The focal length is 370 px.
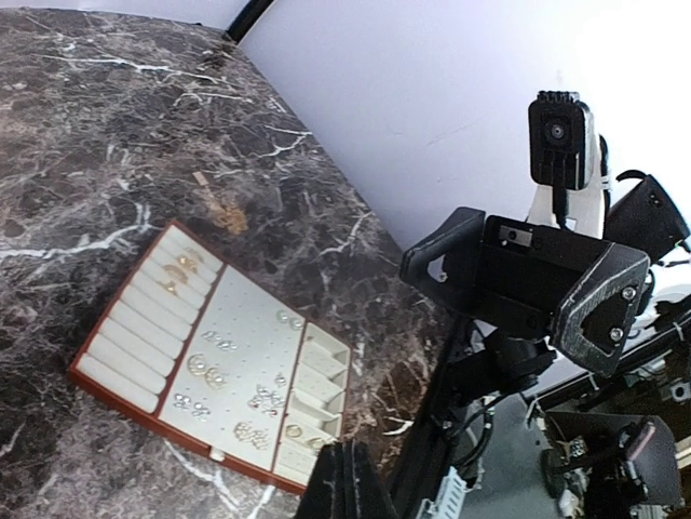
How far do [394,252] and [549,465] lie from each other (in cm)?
54.1

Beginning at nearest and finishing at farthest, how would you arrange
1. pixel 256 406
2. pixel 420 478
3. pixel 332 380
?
pixel 256 406, pixel 332 380, pixel 420 478

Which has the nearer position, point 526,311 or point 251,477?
point 526,311

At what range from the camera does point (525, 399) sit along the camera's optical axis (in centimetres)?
68.6

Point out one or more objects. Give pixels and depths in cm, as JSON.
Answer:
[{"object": "cream slotted tray", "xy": [254, 324], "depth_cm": 29.4}]

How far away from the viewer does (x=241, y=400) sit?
0.247 meters

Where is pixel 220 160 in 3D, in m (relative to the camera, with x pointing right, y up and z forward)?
(-0.135, 0.117, 0.409)

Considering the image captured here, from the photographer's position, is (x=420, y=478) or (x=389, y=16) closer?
(x=420, y=478)

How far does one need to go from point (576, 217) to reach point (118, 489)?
1.083ft

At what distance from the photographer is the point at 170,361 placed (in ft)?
0.741

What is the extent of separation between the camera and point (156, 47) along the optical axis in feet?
1.413

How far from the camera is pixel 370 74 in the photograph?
0.618 metres

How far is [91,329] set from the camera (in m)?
0.214

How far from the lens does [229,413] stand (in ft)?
0.768

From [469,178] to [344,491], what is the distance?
2.010 ft

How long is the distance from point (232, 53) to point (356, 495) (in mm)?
699

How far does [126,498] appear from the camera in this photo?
17.1 centimetres

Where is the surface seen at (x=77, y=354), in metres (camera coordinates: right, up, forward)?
(-0.171, -0.061, 0.198)
